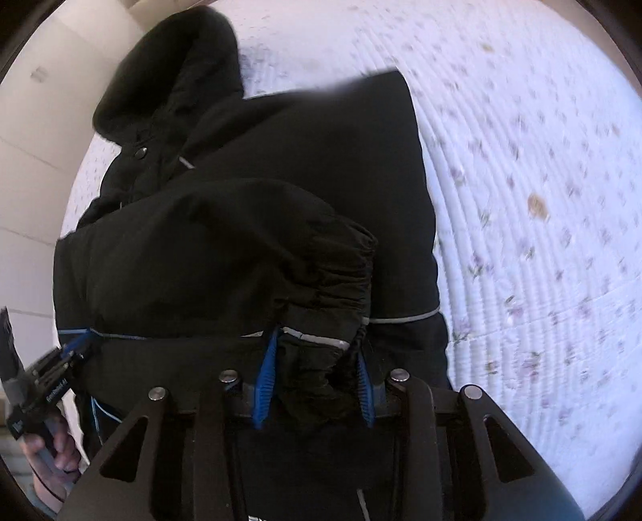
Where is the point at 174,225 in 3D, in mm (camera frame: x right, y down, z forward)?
(-78, -23, 116)

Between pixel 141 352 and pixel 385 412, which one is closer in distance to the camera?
pixel 385 412

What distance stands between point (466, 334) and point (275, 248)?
136 mm

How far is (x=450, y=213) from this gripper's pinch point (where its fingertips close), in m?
0.13

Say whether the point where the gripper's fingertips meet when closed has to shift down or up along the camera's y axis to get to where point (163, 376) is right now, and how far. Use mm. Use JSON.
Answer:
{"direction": "down", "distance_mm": 27}

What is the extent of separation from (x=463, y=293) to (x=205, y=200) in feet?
0.56

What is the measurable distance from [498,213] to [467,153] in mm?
58

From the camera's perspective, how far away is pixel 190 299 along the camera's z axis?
0.12 metres

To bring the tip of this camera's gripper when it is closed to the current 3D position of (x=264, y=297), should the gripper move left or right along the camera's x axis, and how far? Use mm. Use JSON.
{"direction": "left", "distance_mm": 29}

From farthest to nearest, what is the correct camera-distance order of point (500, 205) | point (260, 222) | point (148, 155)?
point (148, 155), point (500, 205), point (260, 222)

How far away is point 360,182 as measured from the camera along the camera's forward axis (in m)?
0.13

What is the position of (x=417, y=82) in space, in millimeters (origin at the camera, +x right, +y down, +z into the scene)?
(103, -196, 195)

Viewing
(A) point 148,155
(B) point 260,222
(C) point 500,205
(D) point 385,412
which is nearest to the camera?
(D) point 385,412

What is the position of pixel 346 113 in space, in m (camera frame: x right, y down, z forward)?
(0.016, -0.096, 0.133)

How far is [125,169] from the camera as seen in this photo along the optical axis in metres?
0.23

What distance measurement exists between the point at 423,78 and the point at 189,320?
1.000ft

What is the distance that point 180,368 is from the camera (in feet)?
0.38

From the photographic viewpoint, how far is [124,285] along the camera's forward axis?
115 mm

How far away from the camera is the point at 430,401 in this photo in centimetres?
6.2

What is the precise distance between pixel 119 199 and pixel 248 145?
222 millimetres

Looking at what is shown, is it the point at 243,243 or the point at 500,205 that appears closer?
the point at 243,243

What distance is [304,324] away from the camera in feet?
0.36

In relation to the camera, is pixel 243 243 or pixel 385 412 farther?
pixel 243 243

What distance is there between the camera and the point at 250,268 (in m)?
0.12

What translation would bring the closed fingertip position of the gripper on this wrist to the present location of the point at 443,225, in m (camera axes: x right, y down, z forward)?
(0.089, -0.068, 0.037)

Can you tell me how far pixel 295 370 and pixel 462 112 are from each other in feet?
0.84

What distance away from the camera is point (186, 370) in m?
0.12
